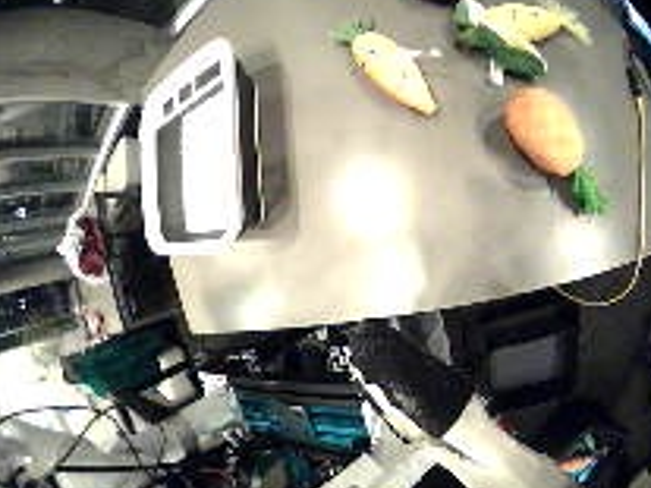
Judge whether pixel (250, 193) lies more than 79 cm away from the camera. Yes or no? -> no
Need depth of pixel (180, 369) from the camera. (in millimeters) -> Its depth is about 1215 mm.
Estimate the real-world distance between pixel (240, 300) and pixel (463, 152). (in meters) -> Just about 0.509 m.
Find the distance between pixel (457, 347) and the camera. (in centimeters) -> 88.8 cm from the camera.
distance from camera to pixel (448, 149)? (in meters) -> Its depth is about 0.305 m.
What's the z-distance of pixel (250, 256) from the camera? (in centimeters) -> 48.3 cm or so.
